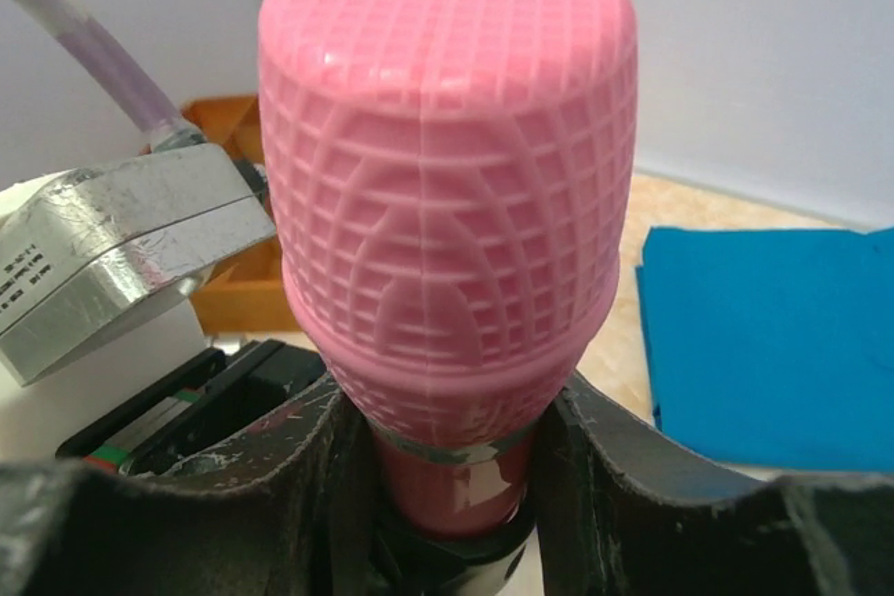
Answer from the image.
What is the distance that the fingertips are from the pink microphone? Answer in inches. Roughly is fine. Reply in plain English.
The fingertips are 4 inches from the pink microphone.
